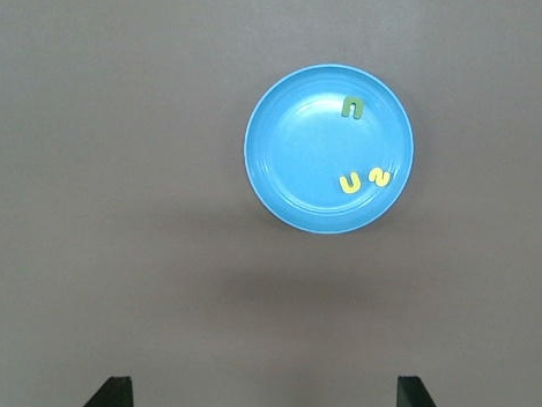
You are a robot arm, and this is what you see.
Q1. From the camera, how far is the blue plate? Tell me briefly.
A1. The camera is 54.2 cm from the blue plate.

Q2. camera to pixel 469,192 distance pls
Tell me briefly.
A2. That's 53.9 cm.

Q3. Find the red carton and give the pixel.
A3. I can't tell, because I don't see any red carton.

Q4. What is the depth value of pixel 462,98? Tell me briefly.
A4. Looks like 51.8 cm.

